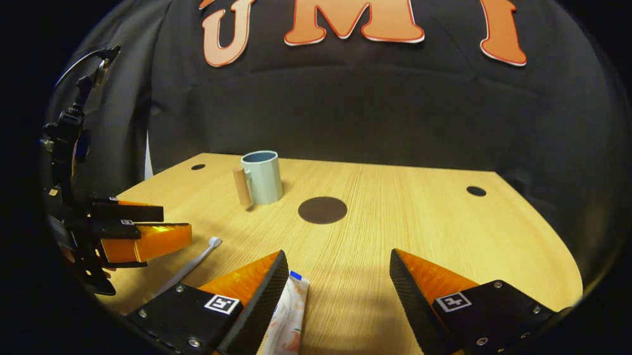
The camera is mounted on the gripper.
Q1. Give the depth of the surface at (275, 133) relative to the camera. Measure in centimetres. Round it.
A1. 56 centimetres

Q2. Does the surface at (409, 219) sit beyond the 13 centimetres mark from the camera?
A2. yes

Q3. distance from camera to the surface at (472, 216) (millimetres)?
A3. 275 millimetres

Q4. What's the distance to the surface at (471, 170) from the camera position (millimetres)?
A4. 428 millimetres

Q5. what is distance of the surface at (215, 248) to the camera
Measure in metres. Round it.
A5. 0.26 metres

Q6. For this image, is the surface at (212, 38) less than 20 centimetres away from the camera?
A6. no

